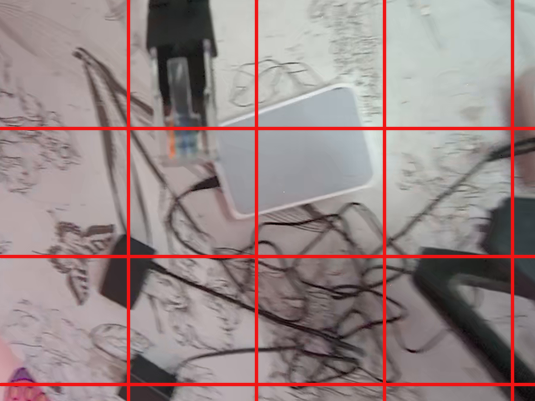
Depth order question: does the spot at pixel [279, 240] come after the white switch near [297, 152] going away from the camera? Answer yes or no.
yes
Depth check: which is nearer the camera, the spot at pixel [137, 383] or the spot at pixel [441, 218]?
the spot at pixel [441, 218]
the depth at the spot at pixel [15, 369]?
about 43.0 centimeters
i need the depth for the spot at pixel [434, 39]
about 28.1 centimeters
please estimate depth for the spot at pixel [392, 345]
about 36.6 centimeters
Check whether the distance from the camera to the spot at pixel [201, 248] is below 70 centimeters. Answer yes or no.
yes
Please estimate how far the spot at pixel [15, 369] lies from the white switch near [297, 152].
about 39.6 centimeters
